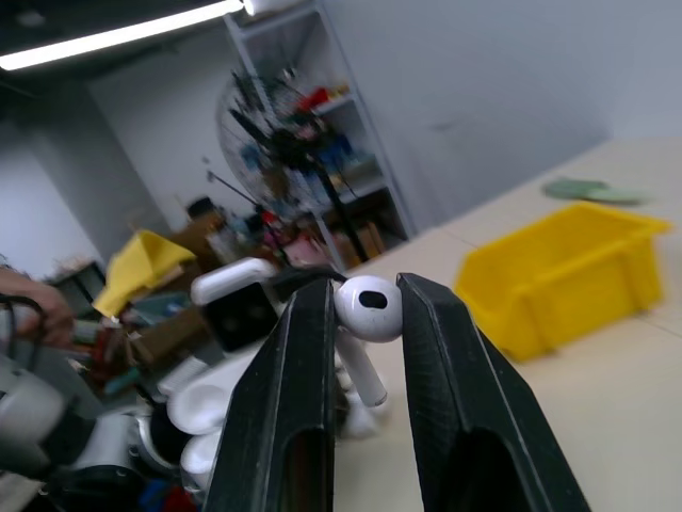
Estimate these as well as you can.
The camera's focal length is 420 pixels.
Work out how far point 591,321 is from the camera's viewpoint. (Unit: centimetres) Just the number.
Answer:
37.9
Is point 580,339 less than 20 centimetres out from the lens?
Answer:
no
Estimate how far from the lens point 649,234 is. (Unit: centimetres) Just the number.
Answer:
35.8
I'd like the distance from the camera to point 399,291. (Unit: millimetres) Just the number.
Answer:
98
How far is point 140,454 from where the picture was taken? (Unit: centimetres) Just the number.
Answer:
33.8
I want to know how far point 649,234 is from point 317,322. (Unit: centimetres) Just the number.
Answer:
39.6
